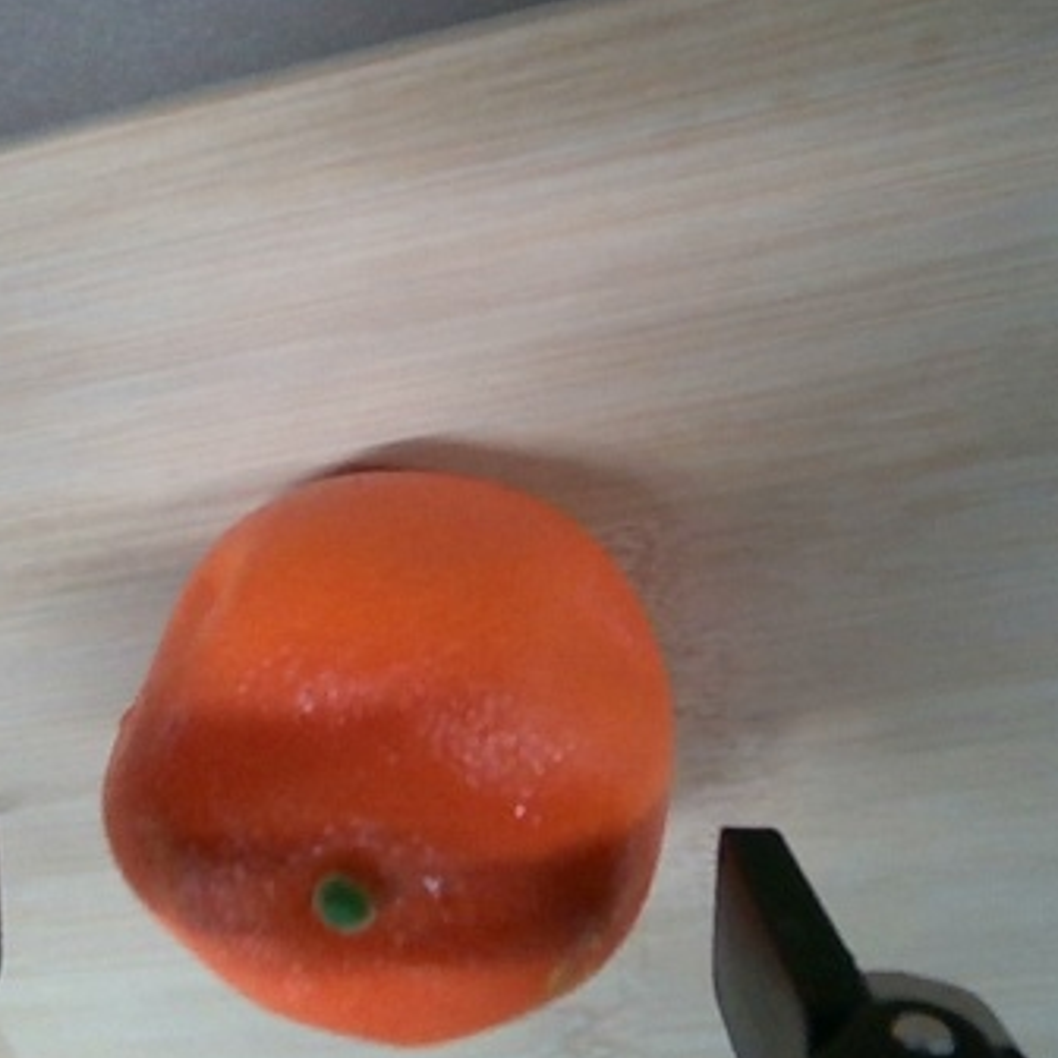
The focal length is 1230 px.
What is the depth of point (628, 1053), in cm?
22.3
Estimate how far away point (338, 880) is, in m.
0.140
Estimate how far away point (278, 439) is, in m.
0.183
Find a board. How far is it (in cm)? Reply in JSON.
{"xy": [930, 360], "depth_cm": 16.8}
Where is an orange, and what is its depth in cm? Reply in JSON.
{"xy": [388, 750], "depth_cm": 13.8}
